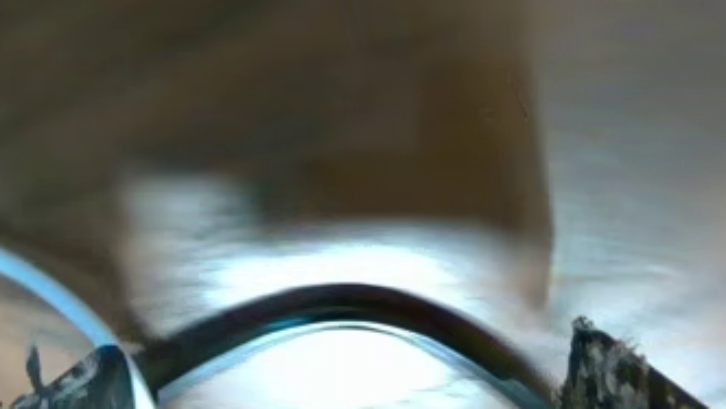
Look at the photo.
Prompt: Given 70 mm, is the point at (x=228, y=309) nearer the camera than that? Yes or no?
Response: No

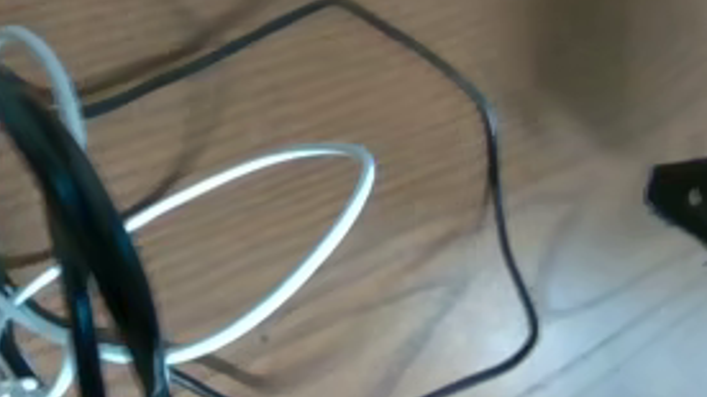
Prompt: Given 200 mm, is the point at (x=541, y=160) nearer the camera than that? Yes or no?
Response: No

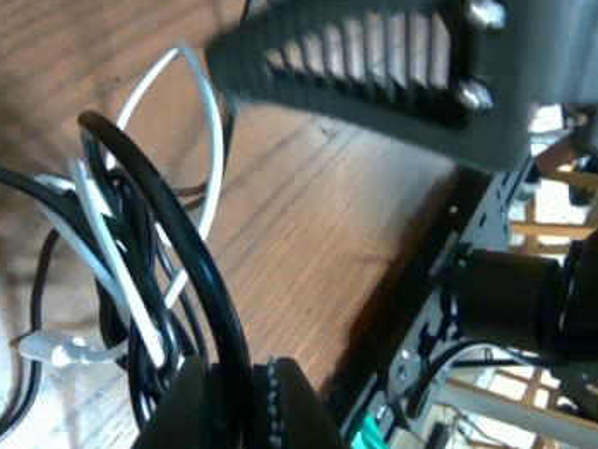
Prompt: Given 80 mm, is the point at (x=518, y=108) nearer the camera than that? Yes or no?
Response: No

